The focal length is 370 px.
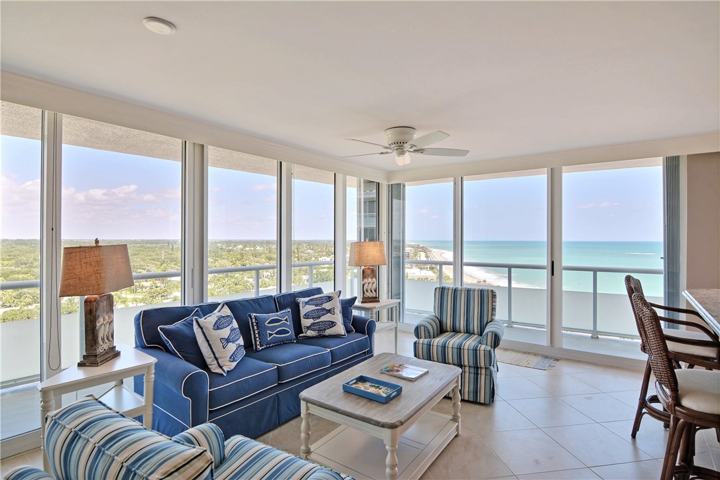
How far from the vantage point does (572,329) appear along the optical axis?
15.9ft

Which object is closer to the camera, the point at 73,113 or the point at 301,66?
the point at 301,66

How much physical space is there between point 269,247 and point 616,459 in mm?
3521

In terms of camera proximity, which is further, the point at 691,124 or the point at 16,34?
the point at 691,124

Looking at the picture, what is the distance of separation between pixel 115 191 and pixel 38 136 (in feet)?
1.97

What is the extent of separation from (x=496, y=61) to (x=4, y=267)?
342 cm

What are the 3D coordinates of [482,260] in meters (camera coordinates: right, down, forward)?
(1.77, 0.30, 5.38)

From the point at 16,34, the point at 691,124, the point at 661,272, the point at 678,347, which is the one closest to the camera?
the point at 16,34

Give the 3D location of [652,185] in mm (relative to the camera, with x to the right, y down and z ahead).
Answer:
(3315, -612, 4219)

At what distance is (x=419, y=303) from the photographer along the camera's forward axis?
5957 mm

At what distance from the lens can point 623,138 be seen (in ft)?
12.7

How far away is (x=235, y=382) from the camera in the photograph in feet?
8.43

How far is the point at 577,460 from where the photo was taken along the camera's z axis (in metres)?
2.41

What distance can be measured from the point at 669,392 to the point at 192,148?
12.8ft

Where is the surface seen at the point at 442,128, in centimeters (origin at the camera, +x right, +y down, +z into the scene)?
(77, -104, 348)

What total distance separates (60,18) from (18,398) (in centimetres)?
247

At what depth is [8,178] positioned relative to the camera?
2521mm

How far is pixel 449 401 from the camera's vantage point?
10.9 ft

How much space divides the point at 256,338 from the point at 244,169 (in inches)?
71.6

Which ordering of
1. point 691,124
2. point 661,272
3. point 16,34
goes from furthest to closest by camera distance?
1. point 661,272
2. point 691,124
3. point 16,34

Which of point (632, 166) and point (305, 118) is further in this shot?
point (632, 166)

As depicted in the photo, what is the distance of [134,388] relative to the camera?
2918 millimetres

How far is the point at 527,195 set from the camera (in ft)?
16.7
